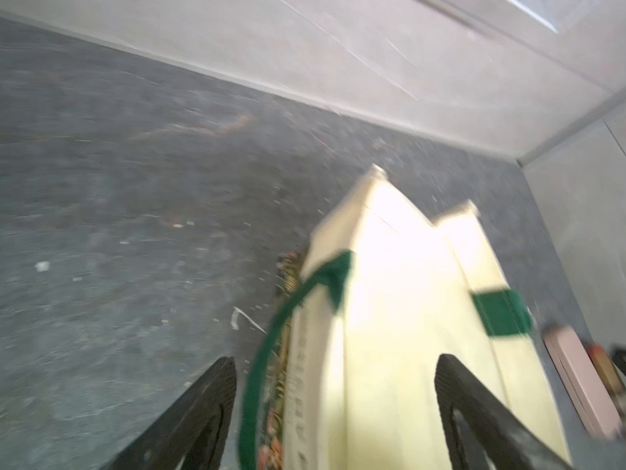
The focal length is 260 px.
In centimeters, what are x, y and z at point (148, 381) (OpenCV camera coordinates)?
(-16.9, 14.3, 29.6)

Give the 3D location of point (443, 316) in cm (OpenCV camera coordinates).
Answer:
(11.4, 6.6, 22.1)

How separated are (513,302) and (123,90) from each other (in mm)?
561

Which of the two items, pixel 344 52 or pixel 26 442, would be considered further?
pixel 344 52

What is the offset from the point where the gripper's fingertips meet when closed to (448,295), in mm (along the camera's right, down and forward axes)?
(111, 2, 128)

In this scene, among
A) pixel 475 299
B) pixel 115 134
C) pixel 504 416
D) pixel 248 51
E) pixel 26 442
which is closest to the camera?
pixel 504 416

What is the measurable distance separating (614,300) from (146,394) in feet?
3.018

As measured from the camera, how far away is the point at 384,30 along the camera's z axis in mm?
432

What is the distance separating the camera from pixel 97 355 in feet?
0.960

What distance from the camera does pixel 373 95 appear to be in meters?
0.538

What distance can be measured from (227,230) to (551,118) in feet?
2.627

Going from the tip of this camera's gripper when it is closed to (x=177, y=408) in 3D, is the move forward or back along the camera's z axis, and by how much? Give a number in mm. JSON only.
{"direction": "back", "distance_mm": 20}

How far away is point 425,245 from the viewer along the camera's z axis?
0.231m

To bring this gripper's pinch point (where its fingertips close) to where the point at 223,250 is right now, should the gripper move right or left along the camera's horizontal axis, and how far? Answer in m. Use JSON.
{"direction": "left", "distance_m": 0.127}

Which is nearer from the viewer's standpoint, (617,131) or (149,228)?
(149,228)

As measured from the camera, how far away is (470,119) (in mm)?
599

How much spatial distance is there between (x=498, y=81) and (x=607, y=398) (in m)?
0.605

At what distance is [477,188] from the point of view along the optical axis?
594mm

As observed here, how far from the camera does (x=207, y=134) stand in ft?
1.400

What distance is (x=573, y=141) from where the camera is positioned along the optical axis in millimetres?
620

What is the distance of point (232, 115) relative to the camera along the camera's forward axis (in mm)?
456

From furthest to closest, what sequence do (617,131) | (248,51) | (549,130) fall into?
(549,130), (617,131), (248,51)

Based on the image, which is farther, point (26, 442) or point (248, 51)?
point (248, 51)

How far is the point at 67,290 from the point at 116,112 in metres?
0.239

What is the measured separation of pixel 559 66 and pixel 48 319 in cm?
88.6

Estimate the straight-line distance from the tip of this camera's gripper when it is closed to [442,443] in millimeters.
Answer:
150

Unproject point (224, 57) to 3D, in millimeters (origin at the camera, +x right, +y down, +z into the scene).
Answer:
(-151, -289, 464)
